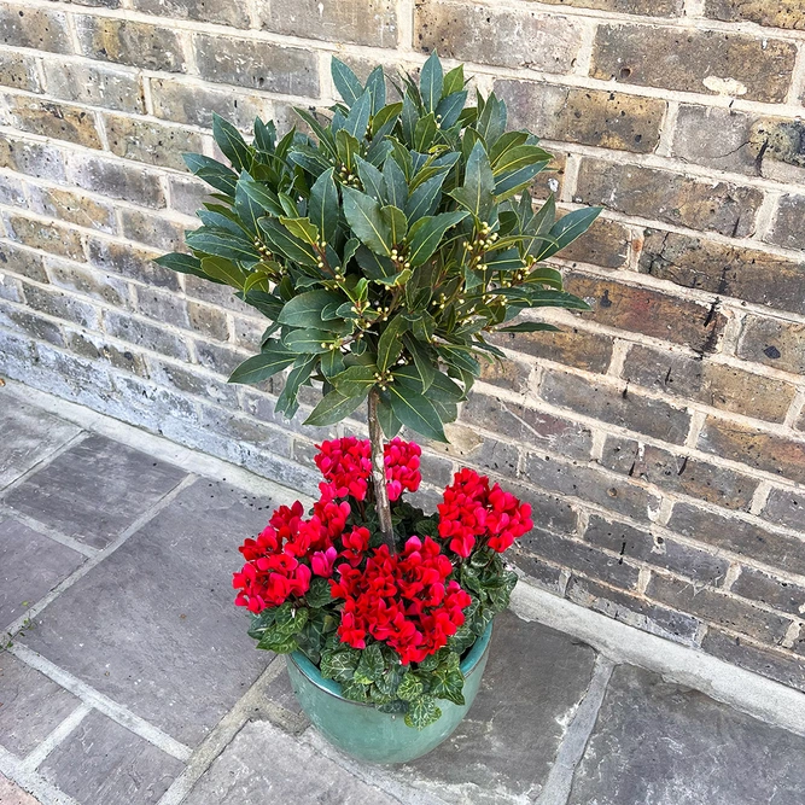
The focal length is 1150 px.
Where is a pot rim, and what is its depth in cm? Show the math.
Pixel: (337, 688)
Opposite edges: (305, 676), (484, 652)
Apparent span = √((484 − 305)² + (676 − 652)²) = 181 px
Actual span ≈ 25.0 cm
Depth = focal length × actual span ÷ apparent span = 1150 × 25.0 ÷ 181 = 158.8 cm
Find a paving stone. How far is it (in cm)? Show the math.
Pixel: (165, 616)
Opposite edges: (122, 703), (231, 488)
Apparent span = √((231 − 122)² + (703 − 488)²) = 241 px
Actual span ≈ 40.6 cm
Depth = focal length × actual span ÷ apparent span = 1150 × 40.6 ÷ 241 = 193.7 cm
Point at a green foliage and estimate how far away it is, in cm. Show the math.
Pixel: (380, 243)
Opposite edges: (163, 262), (593, 219)
Apparent span = √((593 − 163)² + (262 − 219)²) = 432 px
Actual span ≈ 49.8 cm
Depth = focal length × actual span ÷ apparent span = 1150 × 49.8 ÷ 432 = 132.6 cm
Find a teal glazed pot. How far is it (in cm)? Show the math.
Pixel: (377, 724)
Opposite edges: (307, 715), (471, 705)
Apparent span = √((471 − 307)² + (715 − 705)²) = 164 px
Actual span ≈ 22.9 cm
Depth = focal length × actual span ÷ apparent span = 1150 × 22.9 ÷ 164 = 160.6 cm
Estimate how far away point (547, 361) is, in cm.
176.9
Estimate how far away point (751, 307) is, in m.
1.57
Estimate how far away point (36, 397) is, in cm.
251.1
